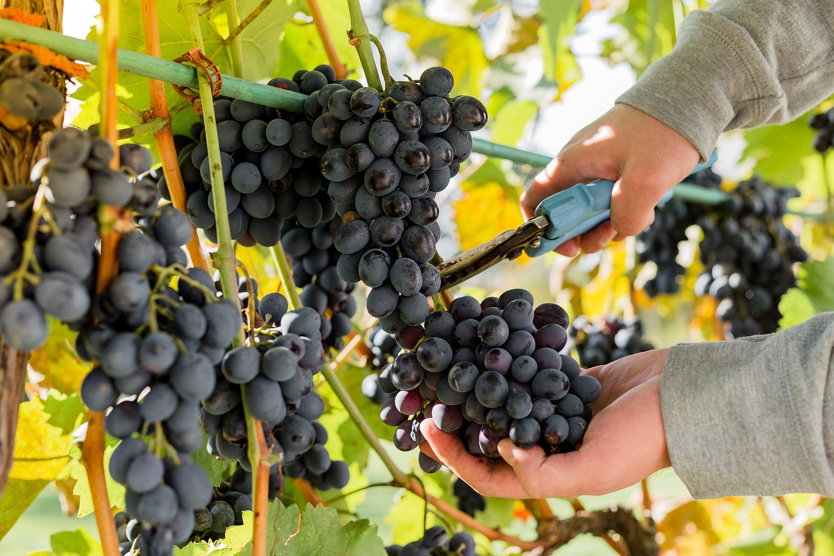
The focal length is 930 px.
<question>Would a ruler show the metal shear blade at x=492, y=251 as wider than 2.5 centimetres? True or false?</question>
<answer>false</answer>
<question>longest dimension the blue shear handle at x=583, y=211
(Unit: centimetres)</question>
<answer>14.5 centimetres</answer>
<question>What does the pruning shears at x=544, y=229 measure lengthwise? (Unit: centimetres)</question>
<answer>19.9 centimetres</answer>
<question>how far apart the metal shear blade at x=492, y=251 and the pruning shears at x=544, y=229
(Unit: centimetres)</question>
<answer>4.7 centimetres</answer>
<question>Give me a length estimate for the metal shear blade at x=492, y=251. (Unit: centimetres)</question>
<answer>7.9 centimetres</answer>
